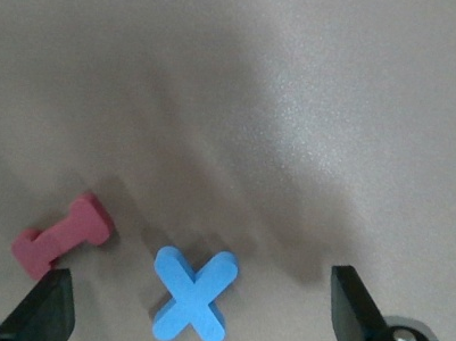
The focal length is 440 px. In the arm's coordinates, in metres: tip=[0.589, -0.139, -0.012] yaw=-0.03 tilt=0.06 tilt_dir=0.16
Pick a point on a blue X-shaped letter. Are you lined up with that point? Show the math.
Blue X-shaped letter: pixel (196, 296)
Where the gripper would land: (202, 277)
Offset right in the picture ≈ -0.002 m
Offset up in the picture ≈ 0.000 m
Picture right, in the arm's axes = (cos(yaw), sin(yaw)) = (cos(-0.03), sin(-0.03)) = (1.000, -0.030)
Picture up, in the arm's axes = (-sin(yaw), cos(yaw)) = (0.030, 1.000)
Move = offset right × picture right + offset up × picture up = -0.002 × (1.000, -0.030) + 0.000 × (0.030, 1.000) = (-0.002, 0.000) m
Target = tip + move = (0.589, -0.139) + (-0.002, 0.000) = (0.587, -0.139) m
Distance to move = √((-0.002)² + 0.000²) = 0.002 m
Lined up (within 0.02 m)? 0.002 < 0.02, so yes
